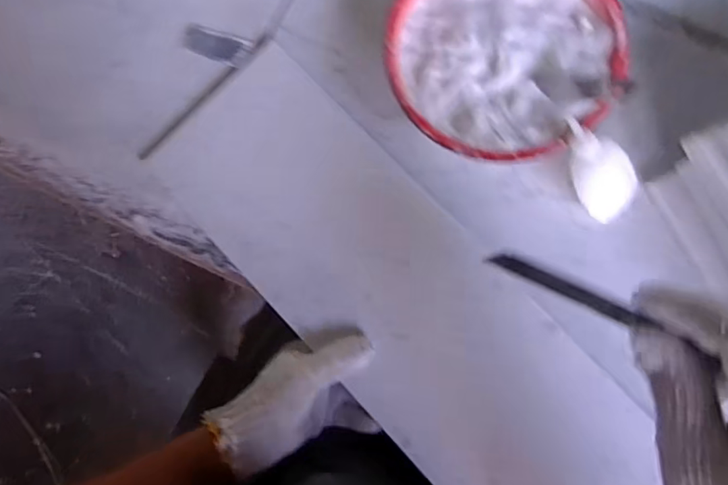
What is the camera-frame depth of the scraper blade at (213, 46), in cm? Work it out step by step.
Edge pixels: (183, 33), (252, 52)
Real span across the view ≈ 6.2 cm
Span in pixels = √((252 - 183)² + (52 - 33)²) = 72 px
Focal length ≈ 500 px
Depth = focal length × real span / span in pixels = 500 × 6.2 / 72 = 43.1 cm
